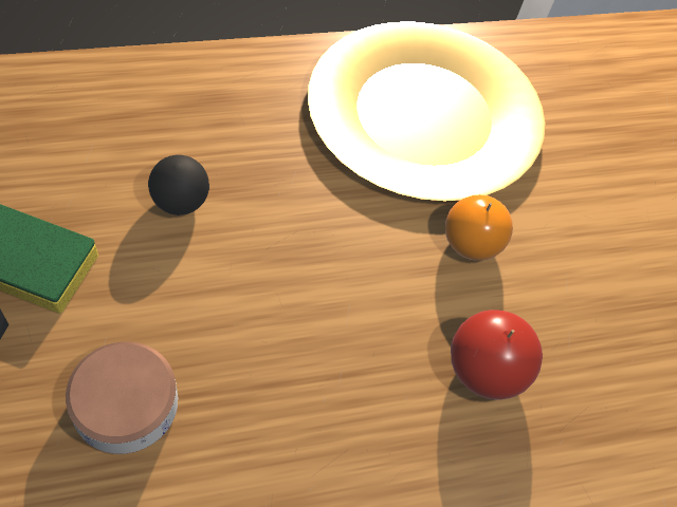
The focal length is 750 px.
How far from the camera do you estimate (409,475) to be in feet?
2.00

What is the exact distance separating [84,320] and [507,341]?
0.36 metres

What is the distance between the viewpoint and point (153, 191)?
0.68m

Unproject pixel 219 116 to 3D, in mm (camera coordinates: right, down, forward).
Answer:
(-126, -145, 788)

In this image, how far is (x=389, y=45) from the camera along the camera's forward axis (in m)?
0.86

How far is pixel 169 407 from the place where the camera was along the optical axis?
581 mm

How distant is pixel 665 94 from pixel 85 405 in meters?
0.73

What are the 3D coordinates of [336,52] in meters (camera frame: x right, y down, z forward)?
(-0.002, -0.226, 0.838)

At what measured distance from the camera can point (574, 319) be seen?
70.8 centimetres

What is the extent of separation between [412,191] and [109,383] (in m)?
0.34

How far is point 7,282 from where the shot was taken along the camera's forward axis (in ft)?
2.06

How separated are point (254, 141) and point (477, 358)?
331mm

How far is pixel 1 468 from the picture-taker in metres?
0.57

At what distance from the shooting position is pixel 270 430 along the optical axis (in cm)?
61.4

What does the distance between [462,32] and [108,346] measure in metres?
0.55

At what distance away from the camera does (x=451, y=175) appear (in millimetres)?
770

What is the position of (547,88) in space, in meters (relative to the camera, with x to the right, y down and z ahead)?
(0.241, -0.191, 0.870)
